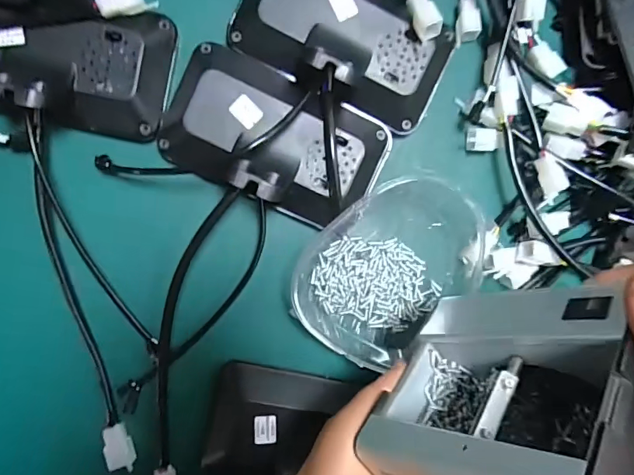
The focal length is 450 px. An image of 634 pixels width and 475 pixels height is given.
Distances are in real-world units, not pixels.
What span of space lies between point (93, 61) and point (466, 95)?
0.28 metres

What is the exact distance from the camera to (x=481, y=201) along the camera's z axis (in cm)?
37.4

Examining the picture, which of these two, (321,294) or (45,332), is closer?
(321,294)

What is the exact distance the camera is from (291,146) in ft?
1.07

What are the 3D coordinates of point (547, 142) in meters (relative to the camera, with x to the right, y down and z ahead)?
(0.184, -0.076, 0.363)

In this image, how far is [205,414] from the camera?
349 mm

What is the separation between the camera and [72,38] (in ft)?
1.01

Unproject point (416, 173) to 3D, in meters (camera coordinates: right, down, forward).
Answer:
(0.080, -0.051, 0.365)

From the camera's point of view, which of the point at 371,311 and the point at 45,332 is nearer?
the point at 371,311

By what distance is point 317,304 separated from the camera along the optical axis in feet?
1.13

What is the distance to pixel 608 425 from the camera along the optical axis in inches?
6.88

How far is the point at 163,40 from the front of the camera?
32.2cm

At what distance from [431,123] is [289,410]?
25.0 centimetres

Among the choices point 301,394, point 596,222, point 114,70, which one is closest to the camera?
point 114,70

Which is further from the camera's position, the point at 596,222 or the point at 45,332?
the point at 45,332

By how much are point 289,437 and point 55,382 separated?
0.36 meters

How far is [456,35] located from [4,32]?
320mm

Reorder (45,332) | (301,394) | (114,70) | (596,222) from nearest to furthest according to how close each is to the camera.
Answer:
(114,70) → (301,394) → (596,222) → (45,332)

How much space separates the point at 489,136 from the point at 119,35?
28.3 cm

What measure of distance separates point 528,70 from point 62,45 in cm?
34.1

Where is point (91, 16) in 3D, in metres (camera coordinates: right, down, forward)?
(-0.154, -0.151, 0.310)

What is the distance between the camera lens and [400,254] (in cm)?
35.8

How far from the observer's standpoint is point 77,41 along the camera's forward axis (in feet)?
1.01
